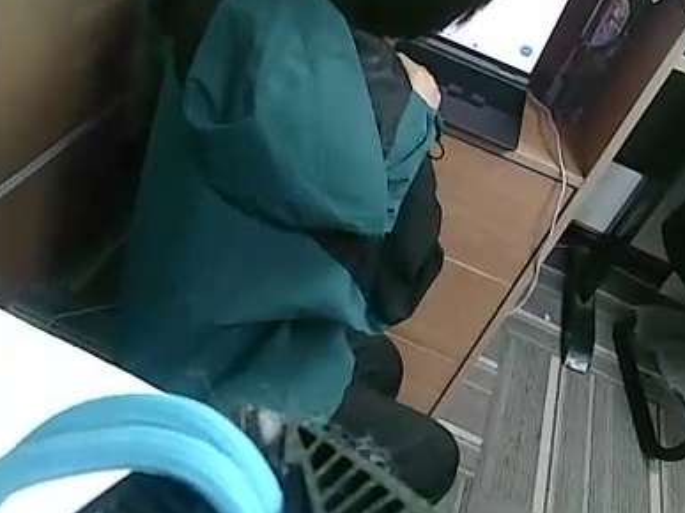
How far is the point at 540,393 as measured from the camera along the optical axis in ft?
6.25

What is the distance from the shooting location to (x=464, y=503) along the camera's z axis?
1541 millimetres

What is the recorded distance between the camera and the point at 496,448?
1704mm

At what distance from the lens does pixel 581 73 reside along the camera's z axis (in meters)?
1.51

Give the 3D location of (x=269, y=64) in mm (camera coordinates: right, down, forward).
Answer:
(-74, -193, 823)

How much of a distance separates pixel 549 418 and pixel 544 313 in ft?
1.26

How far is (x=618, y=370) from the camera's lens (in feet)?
6.76

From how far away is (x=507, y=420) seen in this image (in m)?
1.79

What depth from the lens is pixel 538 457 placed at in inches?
67.98

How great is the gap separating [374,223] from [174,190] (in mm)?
273

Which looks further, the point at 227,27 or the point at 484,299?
the point at 484,299

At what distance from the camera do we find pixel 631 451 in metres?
1.85

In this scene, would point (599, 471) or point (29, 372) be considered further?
point (599, 471)

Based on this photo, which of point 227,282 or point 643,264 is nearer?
point 227,282

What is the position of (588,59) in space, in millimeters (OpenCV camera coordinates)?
(443, -354, 1496)

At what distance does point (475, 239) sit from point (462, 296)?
0.424 ft

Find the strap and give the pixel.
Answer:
(87,444)

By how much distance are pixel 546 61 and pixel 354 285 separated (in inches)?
31.62
